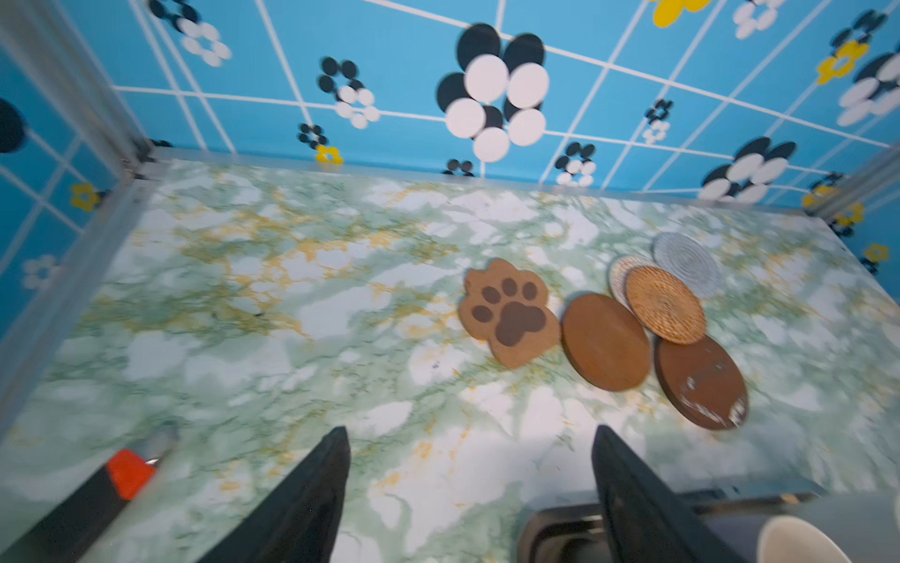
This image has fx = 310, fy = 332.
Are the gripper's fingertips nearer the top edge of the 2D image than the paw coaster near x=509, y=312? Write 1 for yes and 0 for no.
0.
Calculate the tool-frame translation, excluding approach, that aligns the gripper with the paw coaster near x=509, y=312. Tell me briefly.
You'd move 0.050 m to the right and 0.125 m down.
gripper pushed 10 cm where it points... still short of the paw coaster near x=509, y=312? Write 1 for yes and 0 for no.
1
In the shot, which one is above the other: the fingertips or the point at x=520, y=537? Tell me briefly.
The fingertips appear above the point at x=520, y=537 in the shot.
